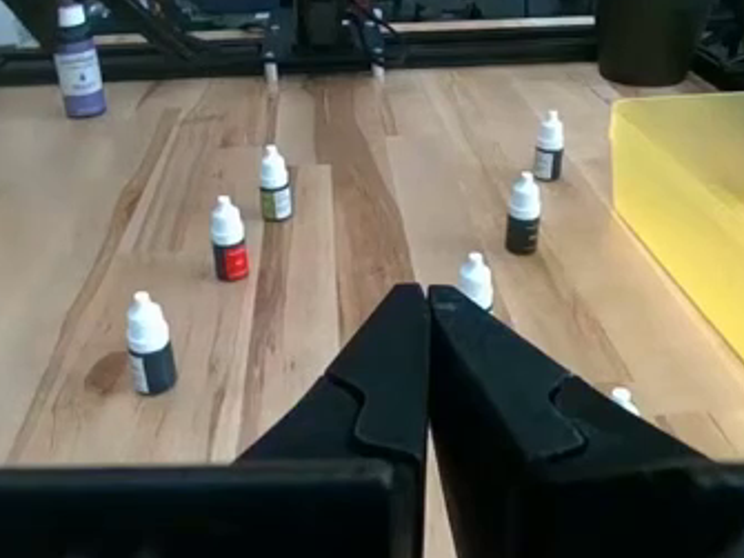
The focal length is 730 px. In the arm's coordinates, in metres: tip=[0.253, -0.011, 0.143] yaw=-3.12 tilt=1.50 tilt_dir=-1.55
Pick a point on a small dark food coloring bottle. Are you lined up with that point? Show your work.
Small dark food coloring bottle: pixel (152, 345)
Where the gripper would land if lowered straight down: below the picture
Gap right in the picture ≈ -0.105 m
Gap up in the picture ≈ 0.169 m
Picture right, in the arm's axes = (cos(yaw), sin(yaw)) = (cos(-3.12), sin(-3.12)) = (-1.000, -0.022)
Picture up, in the arm's axes = (-sin(yaw), cos(yaw)) = (0.022, -1.000)
Move = gap right × picture right + gap up × picture up = -0.105 × (-1.000, -0.022) + 0.169 × (0.022, -1.000) = (0.109, -0.167) m
New position = tip + move = (0.253, -0.011) + (0.109, -0.167) = (0.362, -0.178) m
Distance to move = √(0.109² + (-0.167)²) = 0.199 m
Lined up (within 0.02 m)? 0.199 ≥ 0.02, so no
